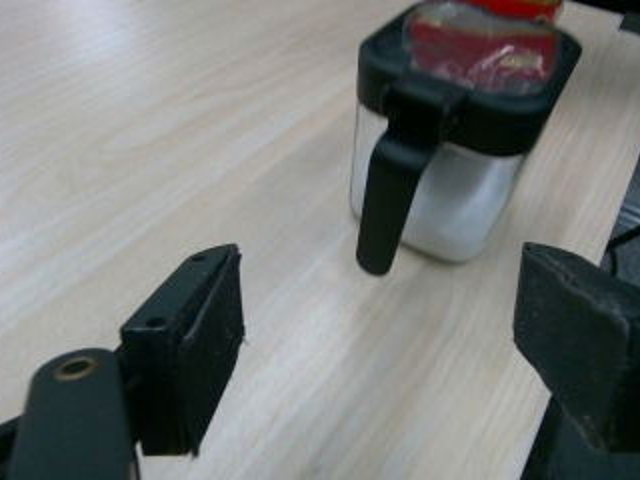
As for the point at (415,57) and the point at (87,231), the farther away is the point at (87,231).
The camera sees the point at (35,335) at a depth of 17.9 cm.
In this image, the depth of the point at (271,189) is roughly 23.9 cm.
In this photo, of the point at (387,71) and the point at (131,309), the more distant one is the point at (131,309).
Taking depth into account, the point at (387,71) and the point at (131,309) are 14.3 cm apart.
